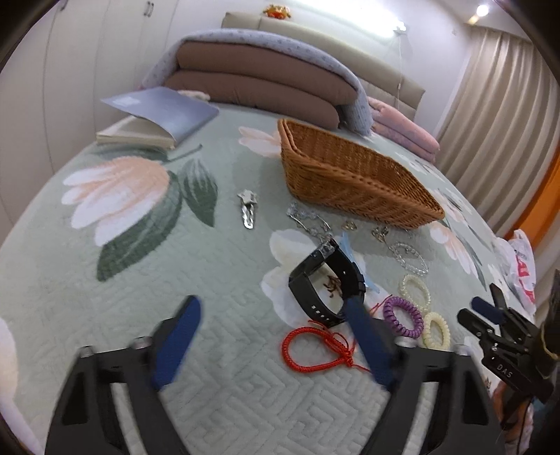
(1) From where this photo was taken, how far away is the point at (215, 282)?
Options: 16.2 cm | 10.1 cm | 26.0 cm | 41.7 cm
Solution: 16.2 cm
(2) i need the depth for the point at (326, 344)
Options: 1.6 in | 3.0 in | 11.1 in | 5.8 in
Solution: 5.8 in
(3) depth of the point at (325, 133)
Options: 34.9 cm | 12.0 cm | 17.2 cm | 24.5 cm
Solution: 34.9 cm
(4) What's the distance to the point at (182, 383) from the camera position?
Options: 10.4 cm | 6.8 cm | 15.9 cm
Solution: 10.4 cm
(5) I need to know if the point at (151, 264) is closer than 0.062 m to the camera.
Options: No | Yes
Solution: No
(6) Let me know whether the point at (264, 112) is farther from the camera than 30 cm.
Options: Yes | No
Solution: Yes
